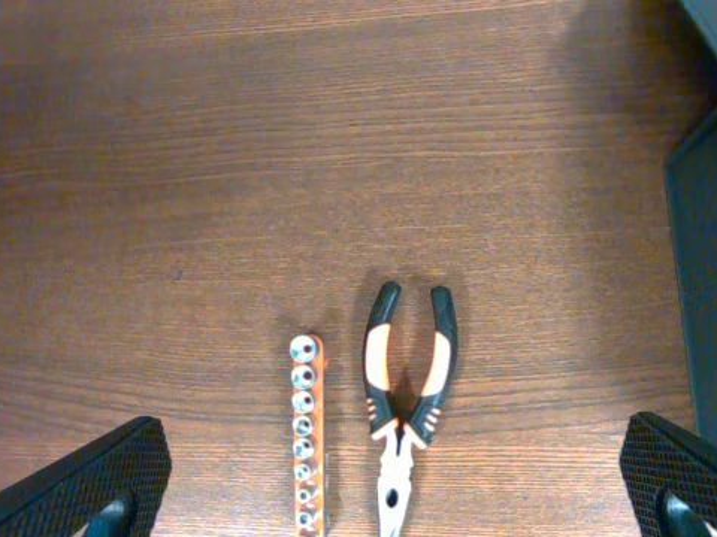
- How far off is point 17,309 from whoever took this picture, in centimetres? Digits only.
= 35.5
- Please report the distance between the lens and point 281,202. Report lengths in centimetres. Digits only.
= 32.7
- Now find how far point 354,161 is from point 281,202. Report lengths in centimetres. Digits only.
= 5.5
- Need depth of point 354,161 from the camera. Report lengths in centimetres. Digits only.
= 32.1
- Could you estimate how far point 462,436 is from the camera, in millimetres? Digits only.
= 277
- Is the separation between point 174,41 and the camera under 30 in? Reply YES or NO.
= YES
